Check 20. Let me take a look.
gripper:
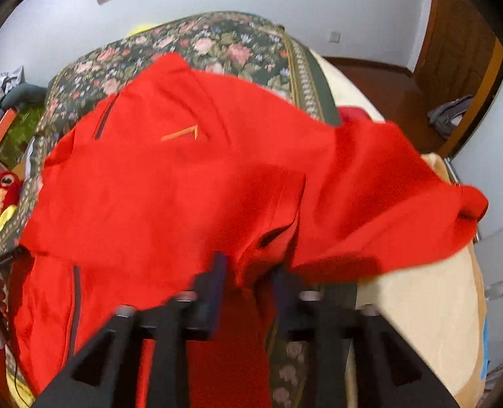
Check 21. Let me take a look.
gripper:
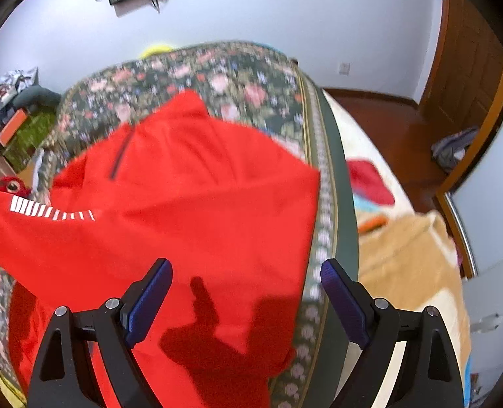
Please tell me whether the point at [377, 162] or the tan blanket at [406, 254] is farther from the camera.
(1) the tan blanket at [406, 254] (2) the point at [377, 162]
2
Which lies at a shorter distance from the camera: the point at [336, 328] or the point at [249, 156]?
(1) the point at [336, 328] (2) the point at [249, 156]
1
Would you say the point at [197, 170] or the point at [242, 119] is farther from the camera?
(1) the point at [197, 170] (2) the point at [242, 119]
2
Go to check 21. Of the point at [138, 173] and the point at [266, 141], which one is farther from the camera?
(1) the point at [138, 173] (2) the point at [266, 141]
2
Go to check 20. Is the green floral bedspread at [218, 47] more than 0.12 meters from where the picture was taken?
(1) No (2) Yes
2
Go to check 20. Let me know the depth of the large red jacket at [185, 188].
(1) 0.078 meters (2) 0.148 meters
2
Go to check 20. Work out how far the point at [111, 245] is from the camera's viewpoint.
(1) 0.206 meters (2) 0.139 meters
2
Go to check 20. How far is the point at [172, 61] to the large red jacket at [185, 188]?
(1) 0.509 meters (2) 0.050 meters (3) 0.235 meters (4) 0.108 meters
3
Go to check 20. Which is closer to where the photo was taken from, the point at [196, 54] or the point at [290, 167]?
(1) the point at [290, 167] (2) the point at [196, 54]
1
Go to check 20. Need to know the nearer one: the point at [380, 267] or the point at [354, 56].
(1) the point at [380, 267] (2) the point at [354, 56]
1
